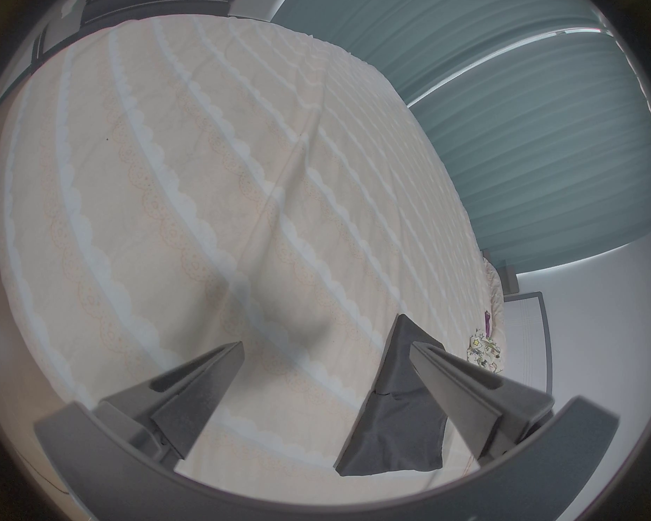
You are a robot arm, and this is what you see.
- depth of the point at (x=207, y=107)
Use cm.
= 13.2
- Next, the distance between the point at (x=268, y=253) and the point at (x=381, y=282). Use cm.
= 15.9
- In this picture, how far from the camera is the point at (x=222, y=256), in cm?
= 12.6
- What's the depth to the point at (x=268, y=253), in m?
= 0.151
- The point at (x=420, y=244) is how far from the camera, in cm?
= 35.5
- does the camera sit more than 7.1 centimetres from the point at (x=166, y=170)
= yes
